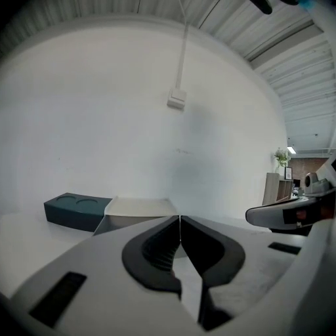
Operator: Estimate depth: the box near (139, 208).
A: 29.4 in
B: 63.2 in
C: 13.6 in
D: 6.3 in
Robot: C
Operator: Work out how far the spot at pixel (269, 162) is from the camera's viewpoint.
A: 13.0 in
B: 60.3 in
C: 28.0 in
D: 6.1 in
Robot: C
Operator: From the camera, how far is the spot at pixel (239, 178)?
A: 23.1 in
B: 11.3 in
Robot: A
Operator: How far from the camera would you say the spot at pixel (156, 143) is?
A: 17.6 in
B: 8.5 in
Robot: A
